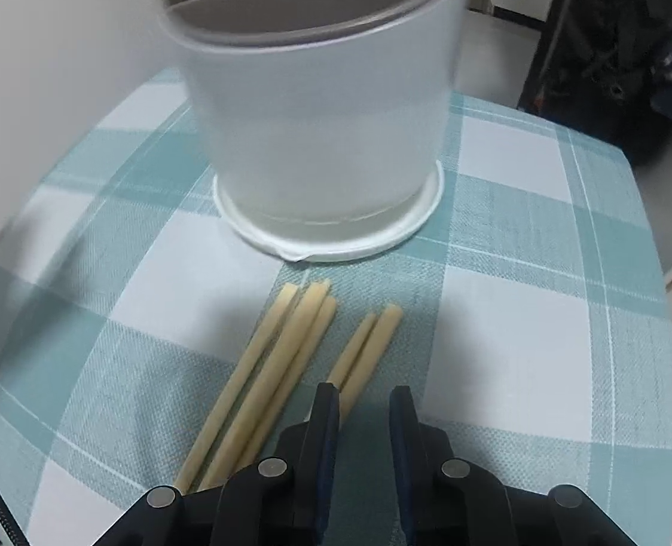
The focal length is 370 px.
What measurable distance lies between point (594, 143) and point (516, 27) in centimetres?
209.0

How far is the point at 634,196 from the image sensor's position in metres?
0.201

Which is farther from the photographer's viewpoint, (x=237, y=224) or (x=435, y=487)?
(x=237, y=224)

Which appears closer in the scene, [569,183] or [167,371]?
[167,371]

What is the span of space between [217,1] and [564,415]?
0.670 ft

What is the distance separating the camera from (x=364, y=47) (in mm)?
85

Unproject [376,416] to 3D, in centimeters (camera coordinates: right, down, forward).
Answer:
(1.5, 5.3, 12.9)

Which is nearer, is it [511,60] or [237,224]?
[237,224]

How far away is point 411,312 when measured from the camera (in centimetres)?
15.4

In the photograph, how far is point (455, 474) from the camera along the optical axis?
68 mm

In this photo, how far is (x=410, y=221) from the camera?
0.548ft

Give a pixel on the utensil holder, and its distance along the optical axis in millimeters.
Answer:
(318, 125), 110 millimeters

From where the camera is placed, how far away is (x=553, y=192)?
7.83 inches

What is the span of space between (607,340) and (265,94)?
0.180m

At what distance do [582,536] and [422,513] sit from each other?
33 millimetres

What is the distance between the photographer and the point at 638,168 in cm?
39.2

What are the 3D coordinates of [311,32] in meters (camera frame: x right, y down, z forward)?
(-0.008, -0.064, 0.083)

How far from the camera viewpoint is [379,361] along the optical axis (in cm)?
14.2
